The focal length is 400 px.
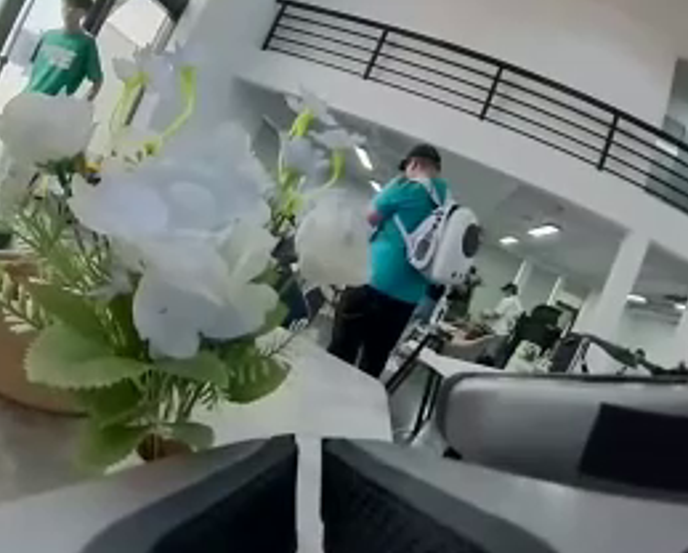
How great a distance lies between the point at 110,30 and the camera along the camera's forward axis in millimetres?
2973

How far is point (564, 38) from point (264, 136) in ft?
15.173

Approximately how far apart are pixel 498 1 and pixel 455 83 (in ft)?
4.217

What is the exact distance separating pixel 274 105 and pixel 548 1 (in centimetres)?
420.3

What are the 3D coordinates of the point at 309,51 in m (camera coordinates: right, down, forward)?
(-0.420, -2.933, 4.715)

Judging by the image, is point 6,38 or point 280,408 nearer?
point 280,408

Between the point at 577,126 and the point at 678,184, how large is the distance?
1.563m

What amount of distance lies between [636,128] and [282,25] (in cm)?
473.9

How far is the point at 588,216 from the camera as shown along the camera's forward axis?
434.3 cm

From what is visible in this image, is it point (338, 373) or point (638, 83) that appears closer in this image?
point (338, 373)

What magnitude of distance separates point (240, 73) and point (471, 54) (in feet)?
9.681

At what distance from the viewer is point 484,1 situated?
425.5 centimetres

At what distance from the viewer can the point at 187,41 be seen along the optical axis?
353.8 centimetres

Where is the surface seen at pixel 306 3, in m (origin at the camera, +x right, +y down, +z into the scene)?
(-0.452, -3.651, 4.627)

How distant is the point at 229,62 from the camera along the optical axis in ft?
14.498

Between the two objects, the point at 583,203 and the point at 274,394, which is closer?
the point at 274,394

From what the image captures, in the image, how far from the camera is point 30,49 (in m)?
2.345

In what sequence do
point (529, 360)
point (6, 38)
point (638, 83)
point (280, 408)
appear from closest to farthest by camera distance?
1. point (280, 408)
2. point (529, 360)
3. point (6, 38)
4. point (638, 83)

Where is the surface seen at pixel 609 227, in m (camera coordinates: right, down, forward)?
(3.184, -0.533, 4.333)

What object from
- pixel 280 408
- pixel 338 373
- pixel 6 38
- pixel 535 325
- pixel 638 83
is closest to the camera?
pixel 280 408

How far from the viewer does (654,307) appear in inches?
248.53

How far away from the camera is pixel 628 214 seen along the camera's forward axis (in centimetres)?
405.5

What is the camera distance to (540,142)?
4192 mm
